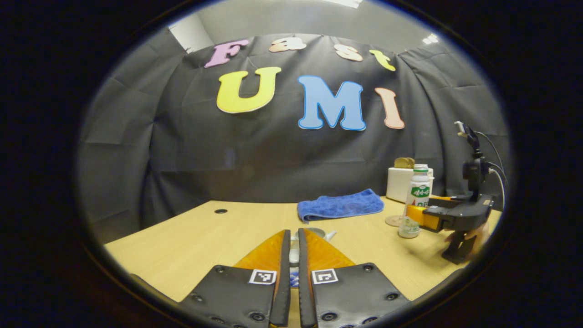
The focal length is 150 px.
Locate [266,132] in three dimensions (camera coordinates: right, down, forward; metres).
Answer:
(-0.124, -0.171, 0.621)

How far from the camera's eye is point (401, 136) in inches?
26.34

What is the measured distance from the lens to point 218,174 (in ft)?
2.04

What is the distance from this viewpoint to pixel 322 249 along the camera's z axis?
3.49 inches

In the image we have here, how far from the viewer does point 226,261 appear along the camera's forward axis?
21.6cm

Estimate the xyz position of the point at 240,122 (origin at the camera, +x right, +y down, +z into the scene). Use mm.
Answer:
(-241, -227, 603)

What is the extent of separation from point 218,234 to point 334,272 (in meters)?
0.39

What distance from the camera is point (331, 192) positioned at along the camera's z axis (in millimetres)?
675

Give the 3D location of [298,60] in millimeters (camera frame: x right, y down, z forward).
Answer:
(22, -669, 609)

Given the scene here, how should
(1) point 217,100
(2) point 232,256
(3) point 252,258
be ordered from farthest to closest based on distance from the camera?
1. (1) point 217,100
2. (2) point 232,256
3. (3) point 252,258

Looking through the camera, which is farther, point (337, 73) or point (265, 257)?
point (337, 73)

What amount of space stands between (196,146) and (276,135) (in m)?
0.40

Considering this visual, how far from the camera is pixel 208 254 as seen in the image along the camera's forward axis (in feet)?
0.74

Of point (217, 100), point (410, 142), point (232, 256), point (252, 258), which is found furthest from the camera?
point (410, 142)

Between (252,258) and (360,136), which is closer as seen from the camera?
(252,258)

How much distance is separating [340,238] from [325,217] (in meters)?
0.14

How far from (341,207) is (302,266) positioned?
0.49 meters

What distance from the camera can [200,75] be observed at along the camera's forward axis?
1.838 feet

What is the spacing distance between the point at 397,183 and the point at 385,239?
396 millimetres

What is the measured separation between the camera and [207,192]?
63.6 cm

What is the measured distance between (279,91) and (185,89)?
57.3 cm

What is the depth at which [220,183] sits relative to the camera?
634mm

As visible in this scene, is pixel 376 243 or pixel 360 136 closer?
pixel 376 243
